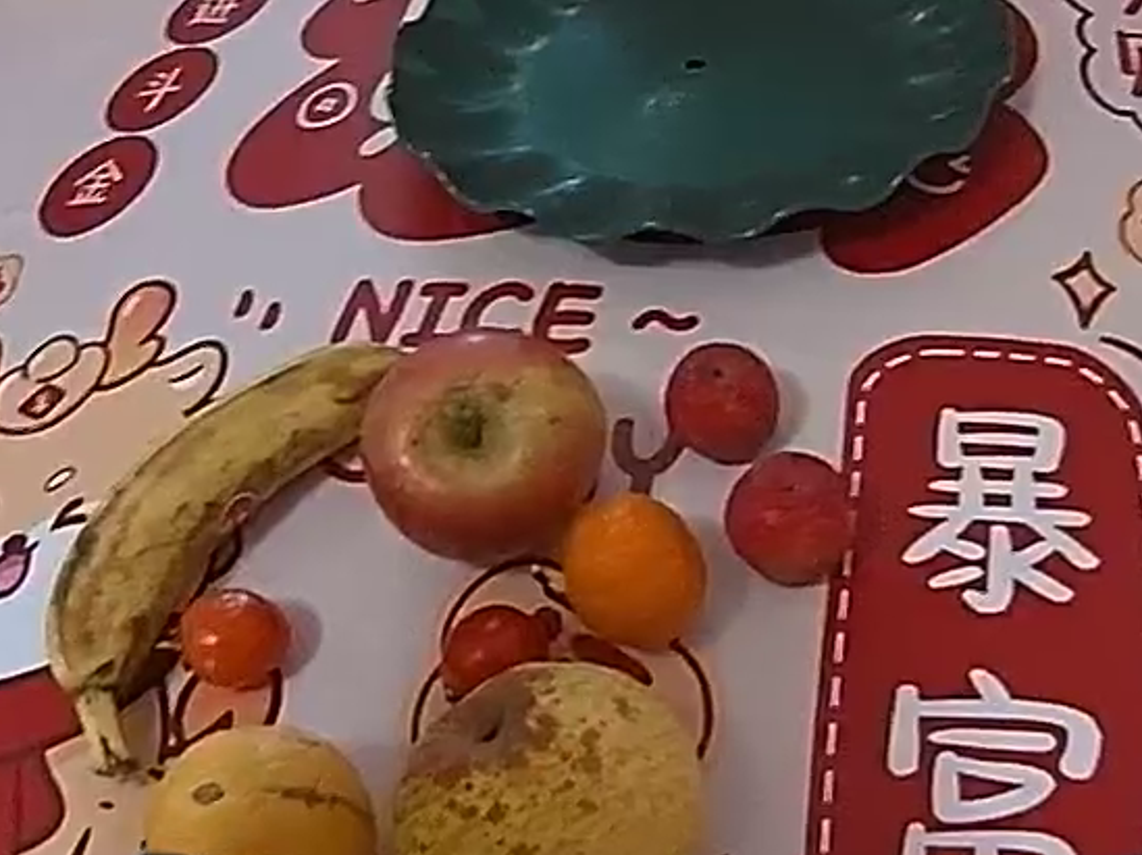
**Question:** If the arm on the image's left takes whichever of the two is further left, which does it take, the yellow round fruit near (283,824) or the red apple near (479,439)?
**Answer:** The yellow round fruit.

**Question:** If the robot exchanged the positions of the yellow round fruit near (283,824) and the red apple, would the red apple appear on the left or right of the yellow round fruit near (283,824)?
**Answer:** Left.

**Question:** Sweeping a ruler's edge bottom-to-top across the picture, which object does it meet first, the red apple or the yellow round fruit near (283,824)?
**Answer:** The yellow round fruit.

